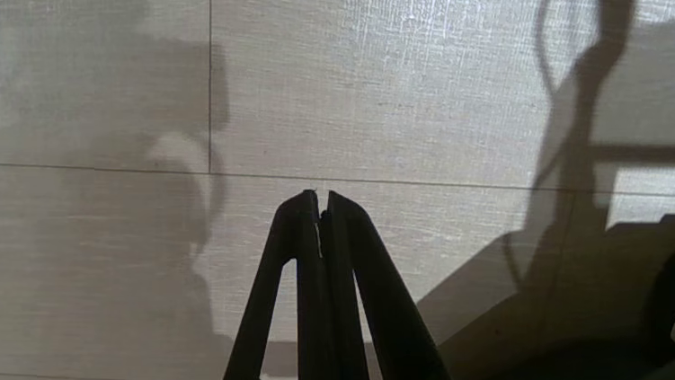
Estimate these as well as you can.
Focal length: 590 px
In this image, the depth of the spot at 210,208 is roughly 0.451 metres.
The spot at 169,280 has a depth from the camera of 0.467 metres.
The spot at 625,308 has a depth from the camera of 0.511 metres.
The spot at 597,56 appears at a camera distance of 0.442 metres.
The camera is separated from the spot at 670,109 by 0.459 metres.
In camera coordinates, the spot at 298,72 has a depth of 0.425 metres.
Looking through the camera, the spot at 471,91 is about 0.441 metres away.
